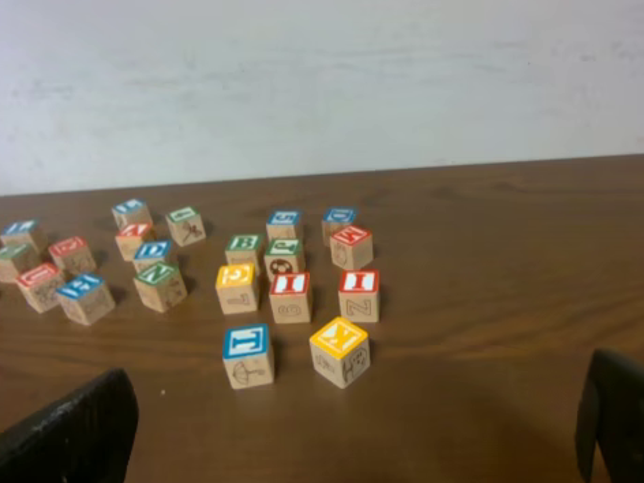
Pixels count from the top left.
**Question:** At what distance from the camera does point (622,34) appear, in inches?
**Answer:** About 20.2 inches.

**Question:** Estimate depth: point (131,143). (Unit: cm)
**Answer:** Maybe 62.6 centimetres.

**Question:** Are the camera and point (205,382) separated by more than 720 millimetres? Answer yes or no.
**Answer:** no

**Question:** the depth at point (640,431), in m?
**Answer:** Roughly 0.075 metres from the viewpoint.

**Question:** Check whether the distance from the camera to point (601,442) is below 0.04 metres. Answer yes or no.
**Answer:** no

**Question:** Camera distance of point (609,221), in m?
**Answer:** 0.446 metres.

